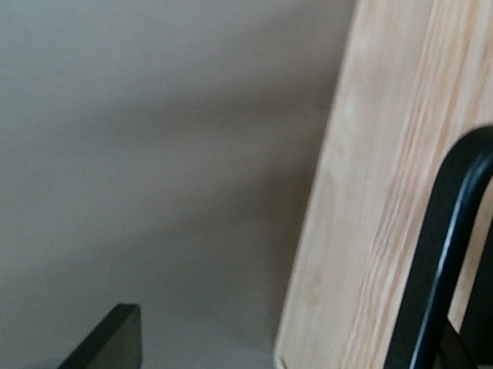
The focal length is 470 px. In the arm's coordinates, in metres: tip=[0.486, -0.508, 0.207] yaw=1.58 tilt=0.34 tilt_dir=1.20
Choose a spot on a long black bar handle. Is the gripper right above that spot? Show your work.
Long black bar handle: pixel (440, 266)
Where the gripper would land: (203, 135)
Error right in the image ≈ 0.029 m
Error up in the image ≈ 0.033 m (as if seen from straight overhead; perspective puts the point's pixel below the landing spot)
Image right, in the arm's axes = (cos(yaw), sin(yaw)) = (cos(1.58), sin(1.58)) = (-0.009, 1.000)
Image up, in the arm's axes = (-sin(yaw), cos(yaw)) = (-1.000, -0.009)
Move = error right × image right + error up × image up = 0.029 × (-0.009, 1.000) + 0.033 × (-1.000, -0.009) = (-0.033, 0.029) m
Target = tip + move = (0.486, -0.508) + (-0.033, 0.029) = (0.453, -0.479) m
Length of the move = √((-0.033)² + 0.029²) = 0.044 m
Lined up (within 0.02 m)? 0.044 ≥ 0.02, so no
